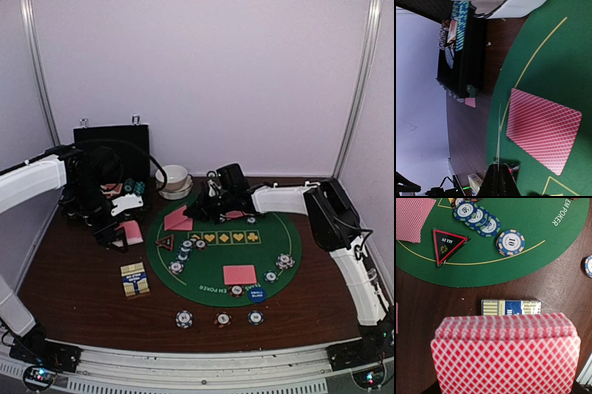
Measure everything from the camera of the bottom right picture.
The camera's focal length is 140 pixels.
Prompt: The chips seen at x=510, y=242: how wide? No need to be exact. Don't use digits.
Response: Four centimetres.

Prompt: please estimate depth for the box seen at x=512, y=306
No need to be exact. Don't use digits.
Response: Twenty-one centimetres.

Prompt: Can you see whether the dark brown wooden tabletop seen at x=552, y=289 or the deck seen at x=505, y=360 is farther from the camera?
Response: The dark brown wooden tabletop.

